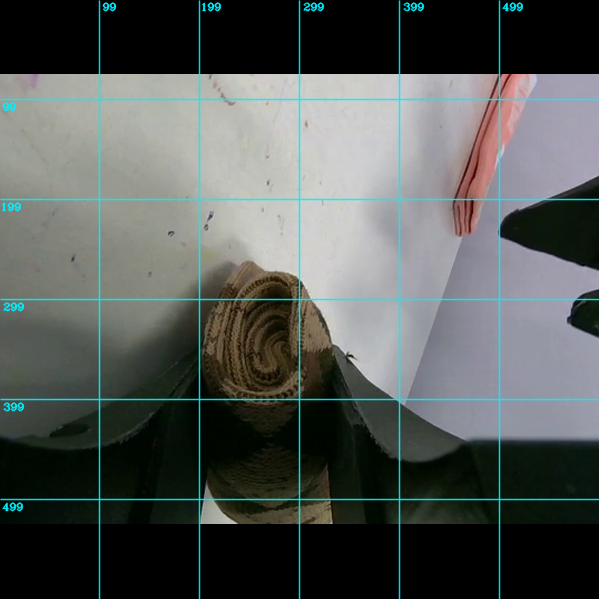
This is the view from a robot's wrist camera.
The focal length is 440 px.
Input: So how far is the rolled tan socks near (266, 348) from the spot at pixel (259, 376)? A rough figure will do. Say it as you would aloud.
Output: Eleven millimetres
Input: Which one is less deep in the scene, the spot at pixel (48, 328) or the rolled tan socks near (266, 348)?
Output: The spot at pixel (48, 328)
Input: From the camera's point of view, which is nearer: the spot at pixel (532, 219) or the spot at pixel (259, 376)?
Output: The spot at pixel (259, 376)
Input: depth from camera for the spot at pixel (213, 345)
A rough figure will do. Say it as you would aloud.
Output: One hundred nineteen millimetres
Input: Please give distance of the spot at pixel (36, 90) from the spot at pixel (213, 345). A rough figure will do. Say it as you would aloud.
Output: Seventy millimetres
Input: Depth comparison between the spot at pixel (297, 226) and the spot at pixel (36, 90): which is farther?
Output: The spot at pixel (297, 226)
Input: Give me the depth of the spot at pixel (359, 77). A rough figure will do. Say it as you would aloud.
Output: One hundred ninety-eight millimetres
